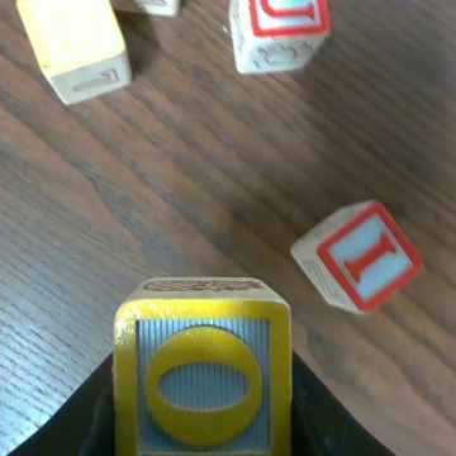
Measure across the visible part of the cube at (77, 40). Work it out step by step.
True size ≈ 3.0 cm
Endpoints: (35, 56), (117, 26)
Apparent size = √((117 - 35)² + (56 - 26)²) = 87 px
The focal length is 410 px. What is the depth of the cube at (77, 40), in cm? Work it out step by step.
Distance = focal length · true size / apparent size = 410 · 3.0 / 87 = 14.1 cm
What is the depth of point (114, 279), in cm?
16.7
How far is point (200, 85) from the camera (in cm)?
17.4
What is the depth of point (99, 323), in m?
0.166
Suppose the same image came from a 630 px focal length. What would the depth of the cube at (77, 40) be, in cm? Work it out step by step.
Distance = focal length · true size / apparent size = 630 · 3.0 / 87 = 21.7 cm
